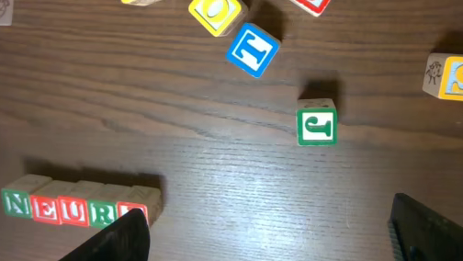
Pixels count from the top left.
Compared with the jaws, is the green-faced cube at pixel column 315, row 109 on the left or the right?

right

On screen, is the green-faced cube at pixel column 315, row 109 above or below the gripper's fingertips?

above

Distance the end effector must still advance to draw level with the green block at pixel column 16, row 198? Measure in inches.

6.1

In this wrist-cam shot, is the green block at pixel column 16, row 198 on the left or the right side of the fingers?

left

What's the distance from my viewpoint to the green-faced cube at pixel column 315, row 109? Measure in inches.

8.8

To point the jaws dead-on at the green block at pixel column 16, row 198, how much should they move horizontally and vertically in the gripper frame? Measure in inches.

left 9.4, down 4.8

